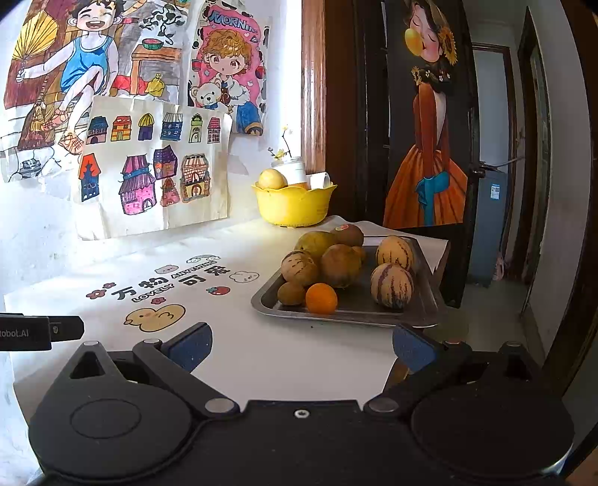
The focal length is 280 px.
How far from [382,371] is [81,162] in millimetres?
520

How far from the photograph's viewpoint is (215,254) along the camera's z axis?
481mm

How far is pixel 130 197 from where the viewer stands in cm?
44.3

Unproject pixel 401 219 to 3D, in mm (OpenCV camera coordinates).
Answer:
(397, -150, 1060)

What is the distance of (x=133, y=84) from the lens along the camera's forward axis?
37.9 cm

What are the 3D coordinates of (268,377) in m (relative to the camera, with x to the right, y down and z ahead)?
(-0.025, 0.091, 0.197)

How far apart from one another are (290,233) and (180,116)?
353 millimetres

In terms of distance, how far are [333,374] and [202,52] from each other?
26.40 inches

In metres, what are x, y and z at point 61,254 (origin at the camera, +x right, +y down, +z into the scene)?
(-0.410, -0.005, 0.346)

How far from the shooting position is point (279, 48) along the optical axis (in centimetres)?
66.2

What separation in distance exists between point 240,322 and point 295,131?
0.640m

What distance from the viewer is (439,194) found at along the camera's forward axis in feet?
3.709

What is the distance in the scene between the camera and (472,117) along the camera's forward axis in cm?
112.1

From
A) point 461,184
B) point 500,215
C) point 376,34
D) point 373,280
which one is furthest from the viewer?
point 500,215

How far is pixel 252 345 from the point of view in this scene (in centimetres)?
23.6

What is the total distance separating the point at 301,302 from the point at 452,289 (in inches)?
54.76

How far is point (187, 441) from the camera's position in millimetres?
42

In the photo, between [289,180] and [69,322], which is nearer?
[69,322]

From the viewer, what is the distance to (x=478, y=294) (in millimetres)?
1672

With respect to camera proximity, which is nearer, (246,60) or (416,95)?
(246,60)

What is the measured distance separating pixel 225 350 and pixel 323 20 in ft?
2.846

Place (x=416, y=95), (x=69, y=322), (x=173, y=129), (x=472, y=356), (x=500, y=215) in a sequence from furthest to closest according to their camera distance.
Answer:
1. (x=500, y=215)
2. (x=416, y=95)
3. (x=173, y=129)
4. (x=69, y=322)
5. (x=472, y=356)

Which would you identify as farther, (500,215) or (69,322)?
(500,215)
